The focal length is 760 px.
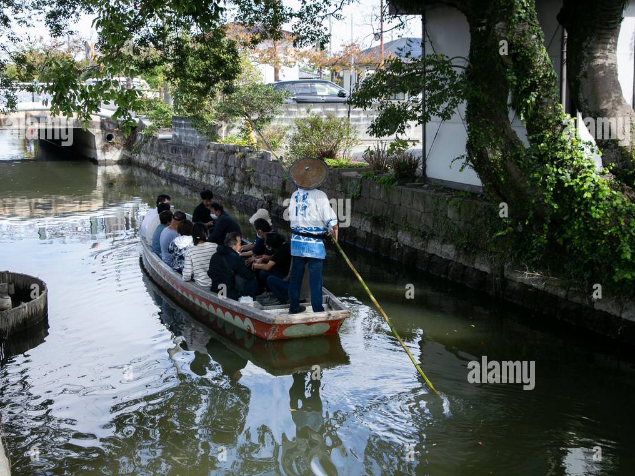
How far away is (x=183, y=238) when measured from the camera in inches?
420

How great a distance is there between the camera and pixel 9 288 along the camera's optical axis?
413 inches

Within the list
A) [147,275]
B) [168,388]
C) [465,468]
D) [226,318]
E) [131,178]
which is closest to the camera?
[465,468]

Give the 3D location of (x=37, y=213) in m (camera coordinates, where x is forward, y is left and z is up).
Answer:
(20.03, 7.42, 0.64)

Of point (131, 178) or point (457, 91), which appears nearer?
point (457, 91)

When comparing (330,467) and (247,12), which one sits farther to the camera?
(247,12)

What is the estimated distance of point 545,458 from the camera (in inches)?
250

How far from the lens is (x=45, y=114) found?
32.4 meters

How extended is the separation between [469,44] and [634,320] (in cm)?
587

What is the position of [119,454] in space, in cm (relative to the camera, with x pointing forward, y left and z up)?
(646, 169, -185)

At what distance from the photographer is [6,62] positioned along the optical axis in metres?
14.2

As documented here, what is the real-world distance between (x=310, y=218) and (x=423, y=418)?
284cm

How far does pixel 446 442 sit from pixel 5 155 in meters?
36.1

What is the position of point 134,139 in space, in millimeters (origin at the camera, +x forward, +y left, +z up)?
(32348, 7853, 4213)

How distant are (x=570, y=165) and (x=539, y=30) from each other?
1761mm

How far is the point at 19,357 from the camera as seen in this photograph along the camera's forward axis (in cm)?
905

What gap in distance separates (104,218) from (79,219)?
606mm

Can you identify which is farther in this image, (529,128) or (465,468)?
(529,128)

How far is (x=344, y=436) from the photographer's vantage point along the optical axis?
6800 mm

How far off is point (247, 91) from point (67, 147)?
20298mm

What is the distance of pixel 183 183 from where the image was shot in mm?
25610

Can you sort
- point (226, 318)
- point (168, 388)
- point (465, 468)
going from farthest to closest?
1. point (226, 318)
2. point (168, 388)
3. point (465, 468)

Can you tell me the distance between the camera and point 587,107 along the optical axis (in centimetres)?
1006
